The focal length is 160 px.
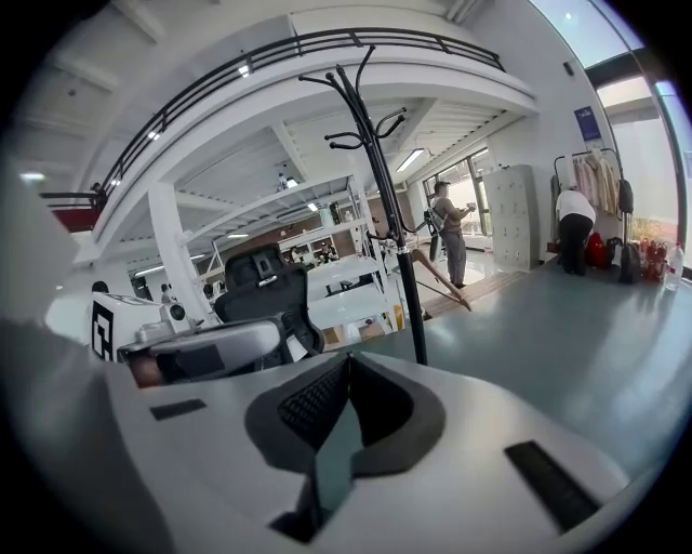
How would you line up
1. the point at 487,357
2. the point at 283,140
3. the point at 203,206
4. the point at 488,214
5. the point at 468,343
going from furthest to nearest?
the point at 488,214, the point at 203,206, the point at 283,140, the point at 468,343, the point at 487,357

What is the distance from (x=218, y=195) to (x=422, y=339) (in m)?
4.055

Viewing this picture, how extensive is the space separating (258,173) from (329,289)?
2.906 meters

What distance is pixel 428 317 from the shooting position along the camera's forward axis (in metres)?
1.841

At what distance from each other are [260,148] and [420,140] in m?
3.024

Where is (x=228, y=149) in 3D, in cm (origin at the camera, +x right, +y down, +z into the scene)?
(-155.3, -162.6, 153.9)

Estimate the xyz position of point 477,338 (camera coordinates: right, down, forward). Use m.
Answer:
(1.141, 0.562, 1.158)

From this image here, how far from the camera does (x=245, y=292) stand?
698 mm

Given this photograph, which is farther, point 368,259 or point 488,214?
point 488,214

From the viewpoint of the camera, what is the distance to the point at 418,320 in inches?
24.15

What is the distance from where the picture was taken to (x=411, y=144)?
8.738 feet

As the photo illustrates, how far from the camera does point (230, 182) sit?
2386 millimetres

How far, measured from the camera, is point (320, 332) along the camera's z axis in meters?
1.116

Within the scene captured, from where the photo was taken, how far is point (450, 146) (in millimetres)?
3126

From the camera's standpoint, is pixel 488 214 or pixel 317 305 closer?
pixel 317 305

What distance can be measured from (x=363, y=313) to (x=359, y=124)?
144.6cm

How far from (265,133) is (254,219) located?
1.135 meters

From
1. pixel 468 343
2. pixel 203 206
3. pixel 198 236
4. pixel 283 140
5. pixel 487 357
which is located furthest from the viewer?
pixel 203 206

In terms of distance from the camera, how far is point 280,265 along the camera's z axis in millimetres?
872

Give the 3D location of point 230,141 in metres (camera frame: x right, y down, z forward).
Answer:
(-1.421, -1.622, 1.400)

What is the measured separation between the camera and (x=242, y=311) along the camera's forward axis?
708 millimetres

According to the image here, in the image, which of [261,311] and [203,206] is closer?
[261,311]

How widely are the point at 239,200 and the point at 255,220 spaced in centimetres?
233.5
